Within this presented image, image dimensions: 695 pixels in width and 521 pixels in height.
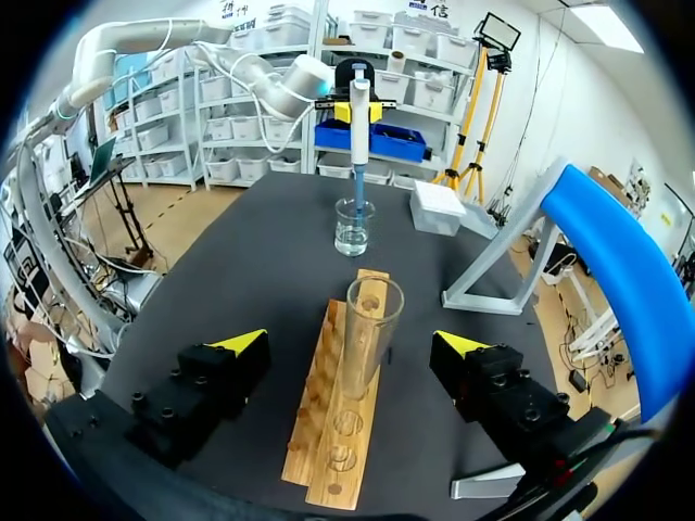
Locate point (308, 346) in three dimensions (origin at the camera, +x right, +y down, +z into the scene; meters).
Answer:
(-0.054, 0.117, 0.268)

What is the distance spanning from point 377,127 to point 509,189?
4.983 ft

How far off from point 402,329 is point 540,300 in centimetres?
185.8

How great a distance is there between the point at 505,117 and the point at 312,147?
1.898m

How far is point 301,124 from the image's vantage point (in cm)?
166.8

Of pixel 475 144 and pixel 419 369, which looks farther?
pixel 475 144

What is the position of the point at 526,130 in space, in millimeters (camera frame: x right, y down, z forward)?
(1792, -1265, 1587)

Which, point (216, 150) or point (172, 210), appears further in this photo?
point (216, 150)

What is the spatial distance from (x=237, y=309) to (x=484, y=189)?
8.350 ft

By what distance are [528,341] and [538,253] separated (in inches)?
6.01

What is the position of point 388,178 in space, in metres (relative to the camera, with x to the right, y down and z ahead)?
(0.303, -0.630, 1.835)

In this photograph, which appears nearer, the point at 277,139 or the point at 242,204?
the point at 242,204

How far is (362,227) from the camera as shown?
365 millimetres

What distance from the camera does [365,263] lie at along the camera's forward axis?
39.3cm

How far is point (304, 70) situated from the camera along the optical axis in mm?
371

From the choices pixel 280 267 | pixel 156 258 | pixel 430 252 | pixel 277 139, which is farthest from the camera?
pixel 277 139

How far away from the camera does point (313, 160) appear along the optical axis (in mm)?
1773

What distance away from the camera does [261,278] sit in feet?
1.125

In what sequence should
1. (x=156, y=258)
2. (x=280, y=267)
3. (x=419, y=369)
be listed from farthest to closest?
(x=156, y=258)
(x=280, y=267)
(x=419, y=369)

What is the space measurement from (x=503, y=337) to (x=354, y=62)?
0.500 m

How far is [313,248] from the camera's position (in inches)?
16.08

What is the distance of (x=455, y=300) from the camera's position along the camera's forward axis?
1.064ft

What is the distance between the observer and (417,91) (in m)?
1.274
